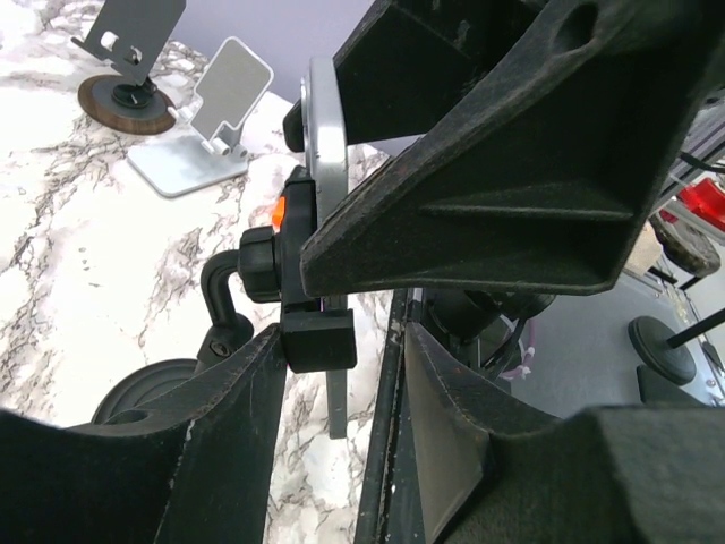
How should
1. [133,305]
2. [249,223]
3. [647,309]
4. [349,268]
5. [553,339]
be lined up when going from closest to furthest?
[349,268] → [133,305] → [249,223] → [553,339] → [647,309]

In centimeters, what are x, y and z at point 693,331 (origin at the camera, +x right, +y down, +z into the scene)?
(46.8, 7.7, 62.7)

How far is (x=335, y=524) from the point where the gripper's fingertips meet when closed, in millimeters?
230

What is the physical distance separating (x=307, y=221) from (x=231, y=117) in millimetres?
326

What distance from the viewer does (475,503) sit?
6.1 centimetres

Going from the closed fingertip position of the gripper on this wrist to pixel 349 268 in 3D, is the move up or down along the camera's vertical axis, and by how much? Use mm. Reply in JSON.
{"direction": "up", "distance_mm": 21}

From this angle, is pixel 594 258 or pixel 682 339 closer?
pixel 594 258

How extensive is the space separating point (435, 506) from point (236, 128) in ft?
1.352

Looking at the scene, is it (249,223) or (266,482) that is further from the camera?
(249,223)

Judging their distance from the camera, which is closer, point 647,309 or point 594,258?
point 594,258

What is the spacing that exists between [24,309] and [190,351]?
115 mm

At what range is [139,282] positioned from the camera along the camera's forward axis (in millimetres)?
359

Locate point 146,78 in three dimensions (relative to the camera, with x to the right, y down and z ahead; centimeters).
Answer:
(-23.4, -21.1, 46.7)

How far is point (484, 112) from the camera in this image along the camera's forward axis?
87 millimetres

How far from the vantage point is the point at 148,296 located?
0.355 metres

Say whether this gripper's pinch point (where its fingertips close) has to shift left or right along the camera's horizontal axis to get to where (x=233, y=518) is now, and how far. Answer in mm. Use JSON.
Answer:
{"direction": "left", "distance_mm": 19}

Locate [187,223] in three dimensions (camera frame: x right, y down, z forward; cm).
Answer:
(-16.9, -5.1, 41.7)

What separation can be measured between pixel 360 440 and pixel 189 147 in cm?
34.6

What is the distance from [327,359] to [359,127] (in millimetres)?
91

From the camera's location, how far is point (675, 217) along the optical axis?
3.839ft

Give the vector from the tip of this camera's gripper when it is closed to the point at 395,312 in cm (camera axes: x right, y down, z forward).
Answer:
(3.8, 1.8, 32.4)

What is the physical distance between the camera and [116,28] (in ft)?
1.366

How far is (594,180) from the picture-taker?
0.343ft

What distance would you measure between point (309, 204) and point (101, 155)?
365 mm

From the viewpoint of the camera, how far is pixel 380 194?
0.101 m

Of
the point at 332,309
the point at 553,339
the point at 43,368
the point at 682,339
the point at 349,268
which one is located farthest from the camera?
the point at 682,339

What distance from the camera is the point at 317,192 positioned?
10.8 centimetres
